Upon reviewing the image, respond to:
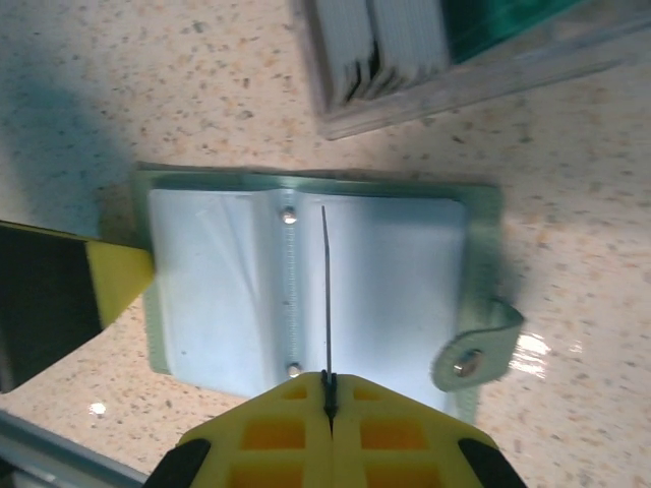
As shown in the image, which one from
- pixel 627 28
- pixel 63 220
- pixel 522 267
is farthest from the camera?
pixel 63 220

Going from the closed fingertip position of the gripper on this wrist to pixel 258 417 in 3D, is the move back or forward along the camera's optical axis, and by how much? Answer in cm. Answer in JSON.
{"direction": "back", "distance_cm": 2.3}

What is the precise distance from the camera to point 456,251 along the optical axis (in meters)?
0.14

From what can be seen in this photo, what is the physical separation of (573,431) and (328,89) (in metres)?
0.15

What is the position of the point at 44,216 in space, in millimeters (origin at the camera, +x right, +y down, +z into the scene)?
(-155, -18, 216)

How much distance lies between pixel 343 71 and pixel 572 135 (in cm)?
8.2

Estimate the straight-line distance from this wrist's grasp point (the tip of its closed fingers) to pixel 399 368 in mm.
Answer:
71

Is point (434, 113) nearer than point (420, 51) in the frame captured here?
No

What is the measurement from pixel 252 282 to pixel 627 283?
0.14 meters

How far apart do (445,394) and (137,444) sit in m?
0.20

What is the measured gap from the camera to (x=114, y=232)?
0.20 metres

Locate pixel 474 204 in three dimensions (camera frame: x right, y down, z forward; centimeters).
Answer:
(5.2, -1.5, 13.9)

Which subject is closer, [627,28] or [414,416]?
[414,416]

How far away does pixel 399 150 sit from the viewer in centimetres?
14.3

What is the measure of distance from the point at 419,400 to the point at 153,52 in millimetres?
181

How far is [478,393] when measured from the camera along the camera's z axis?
0.521 ft

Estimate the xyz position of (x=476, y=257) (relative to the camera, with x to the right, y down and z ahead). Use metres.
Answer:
(0.054, 0.003, 0.144)

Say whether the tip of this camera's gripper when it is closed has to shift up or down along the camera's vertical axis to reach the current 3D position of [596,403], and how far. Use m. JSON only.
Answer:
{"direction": "down", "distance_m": 0.022}

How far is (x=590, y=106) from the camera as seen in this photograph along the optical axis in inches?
4.73

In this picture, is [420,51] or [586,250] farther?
[586,250]

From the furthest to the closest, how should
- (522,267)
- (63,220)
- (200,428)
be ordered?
(63,220), (522,267), (200,428)

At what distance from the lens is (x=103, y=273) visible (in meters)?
0.16

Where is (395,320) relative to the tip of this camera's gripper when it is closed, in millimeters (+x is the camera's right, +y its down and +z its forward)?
(24, -7, 58)

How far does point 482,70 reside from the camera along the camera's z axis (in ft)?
0.42

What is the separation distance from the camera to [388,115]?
0.462 feet

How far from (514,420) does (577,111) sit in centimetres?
11.6

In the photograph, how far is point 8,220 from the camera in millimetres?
226
